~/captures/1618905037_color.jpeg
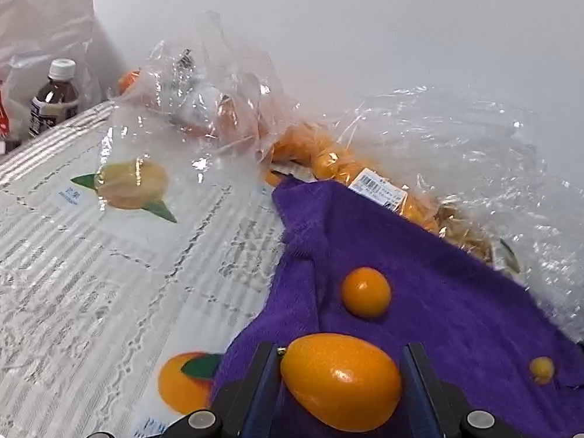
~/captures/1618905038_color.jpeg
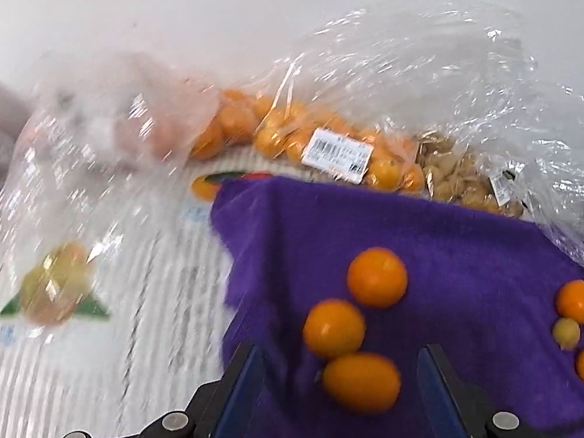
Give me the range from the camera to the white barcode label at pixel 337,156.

0.319m from the camera.

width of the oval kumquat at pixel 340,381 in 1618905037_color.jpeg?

0.040m wide.

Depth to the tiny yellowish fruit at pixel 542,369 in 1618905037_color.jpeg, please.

Around 0.291m.

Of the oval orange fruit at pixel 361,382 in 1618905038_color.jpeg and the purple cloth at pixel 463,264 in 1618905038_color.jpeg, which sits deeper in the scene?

My answer is the purple cloth.

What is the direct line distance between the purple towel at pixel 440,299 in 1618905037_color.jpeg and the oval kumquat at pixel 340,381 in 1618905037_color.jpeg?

It comes to 0.246m.

